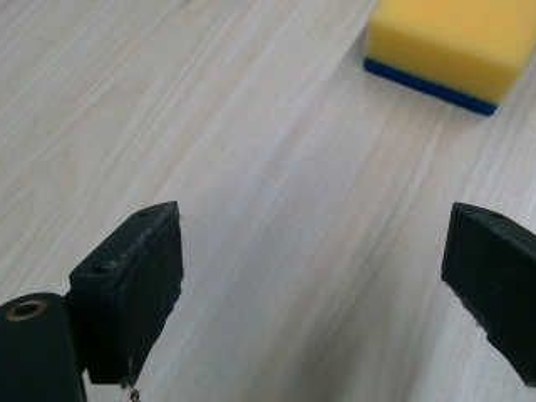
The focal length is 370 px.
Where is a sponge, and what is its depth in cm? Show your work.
Position in the image: (463, 42)
Opposite edges: (365, 57), (530, 57)
Apparent size = 530 − 365 = 165 px
True size ≈ 7.0 cm
Depth = focal length × true size / apparent size = 370 × 7.0 / 165 = 15.7 cm
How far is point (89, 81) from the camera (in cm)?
21.6
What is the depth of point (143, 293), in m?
0.074
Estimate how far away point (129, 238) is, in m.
0.077
